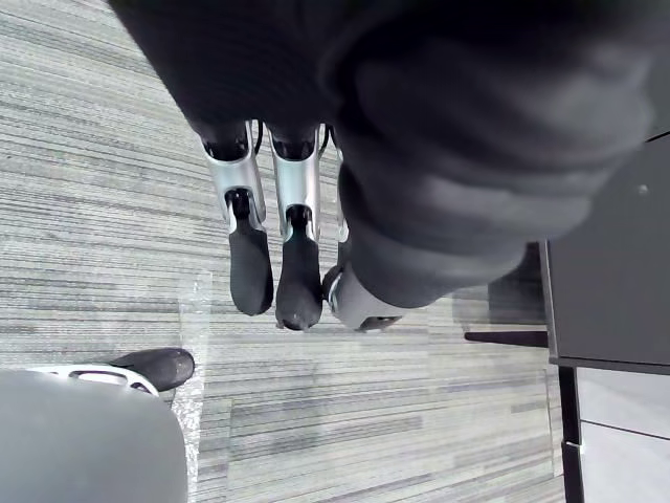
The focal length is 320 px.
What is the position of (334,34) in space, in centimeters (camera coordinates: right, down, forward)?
(-0.2, -4.3, 6.0)

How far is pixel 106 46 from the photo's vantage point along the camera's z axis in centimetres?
54.6

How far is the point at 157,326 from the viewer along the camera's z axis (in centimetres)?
54.3

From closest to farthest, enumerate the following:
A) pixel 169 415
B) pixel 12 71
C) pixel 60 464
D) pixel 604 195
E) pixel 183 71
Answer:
1. pixel 183 71
2. pixel 60 464
3. pixel 169 415
4. pixel 12 71
5. pixel 604 195

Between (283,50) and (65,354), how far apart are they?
2.064 ft

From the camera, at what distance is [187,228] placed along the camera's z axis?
576 millimetres

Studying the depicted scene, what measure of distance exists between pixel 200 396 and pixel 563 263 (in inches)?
29.51

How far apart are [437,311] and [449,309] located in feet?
0.150

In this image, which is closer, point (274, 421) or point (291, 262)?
point (291, 262)

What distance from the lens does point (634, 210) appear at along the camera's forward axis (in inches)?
21.88

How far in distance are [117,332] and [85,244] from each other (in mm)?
150

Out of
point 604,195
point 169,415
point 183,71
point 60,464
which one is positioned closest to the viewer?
point 183,71

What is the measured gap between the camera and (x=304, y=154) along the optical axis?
0.381 feet

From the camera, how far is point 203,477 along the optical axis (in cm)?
54.4

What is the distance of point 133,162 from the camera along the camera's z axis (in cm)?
54.9

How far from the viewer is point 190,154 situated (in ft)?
1.936

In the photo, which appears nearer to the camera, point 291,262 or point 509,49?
point 509,49

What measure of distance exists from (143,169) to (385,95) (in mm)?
621

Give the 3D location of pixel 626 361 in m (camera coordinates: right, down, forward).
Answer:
(0.497, 0.169, 0.558)

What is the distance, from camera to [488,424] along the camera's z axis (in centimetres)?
86.5

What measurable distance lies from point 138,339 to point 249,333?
177mm

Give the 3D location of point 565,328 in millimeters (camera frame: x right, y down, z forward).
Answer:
(454, 131, 652)

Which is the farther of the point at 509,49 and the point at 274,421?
the point at 274,421
